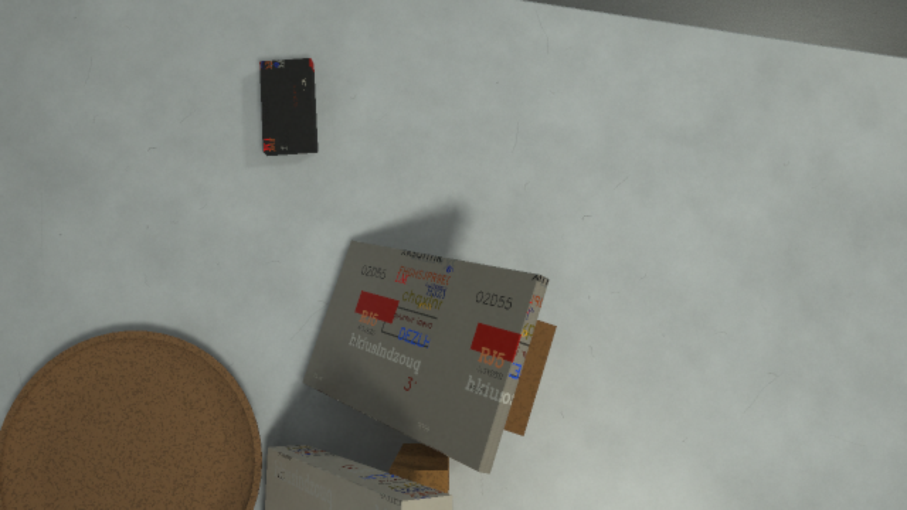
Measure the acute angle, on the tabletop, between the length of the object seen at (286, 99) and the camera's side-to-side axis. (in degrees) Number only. 86
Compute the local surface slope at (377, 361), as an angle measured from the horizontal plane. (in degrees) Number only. 46
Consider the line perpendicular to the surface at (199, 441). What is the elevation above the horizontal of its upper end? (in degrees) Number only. 90
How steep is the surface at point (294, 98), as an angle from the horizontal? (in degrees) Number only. 0
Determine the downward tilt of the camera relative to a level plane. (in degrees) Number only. 82
